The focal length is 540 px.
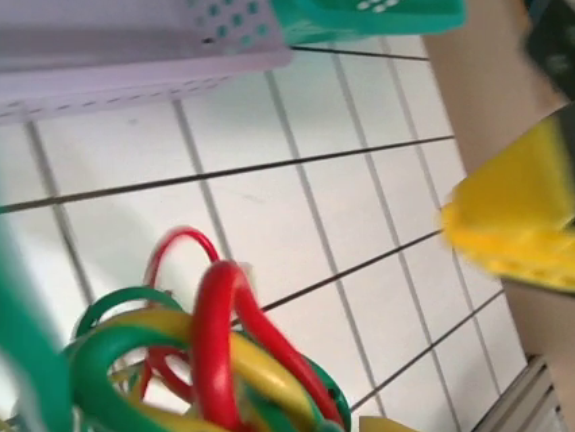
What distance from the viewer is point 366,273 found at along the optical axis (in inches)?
18.29

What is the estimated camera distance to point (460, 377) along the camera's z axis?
0.53 m

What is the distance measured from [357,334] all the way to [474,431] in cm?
19.9

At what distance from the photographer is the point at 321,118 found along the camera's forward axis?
0.48 metres

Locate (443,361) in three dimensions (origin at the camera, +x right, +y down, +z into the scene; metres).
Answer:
(0.155, 0.144, 0.511)

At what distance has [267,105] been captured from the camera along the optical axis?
0.43m

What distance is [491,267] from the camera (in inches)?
7.74

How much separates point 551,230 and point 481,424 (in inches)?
17.76

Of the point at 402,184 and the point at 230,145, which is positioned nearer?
the point at 230,145

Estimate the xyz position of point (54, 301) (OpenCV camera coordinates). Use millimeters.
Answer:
(-120, 45, 283)

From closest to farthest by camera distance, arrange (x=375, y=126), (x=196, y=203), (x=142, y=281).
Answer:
(x=142, y=281)
(x=196, y=203)
(x=375, y=126)

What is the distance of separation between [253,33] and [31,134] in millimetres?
145

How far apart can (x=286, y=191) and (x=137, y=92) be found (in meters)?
0.15

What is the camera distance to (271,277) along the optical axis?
388mm

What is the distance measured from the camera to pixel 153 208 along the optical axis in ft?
1.11

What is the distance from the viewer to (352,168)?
0.49 metres

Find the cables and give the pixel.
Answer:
(219,369)

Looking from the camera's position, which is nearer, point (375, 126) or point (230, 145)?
point (230, 145)
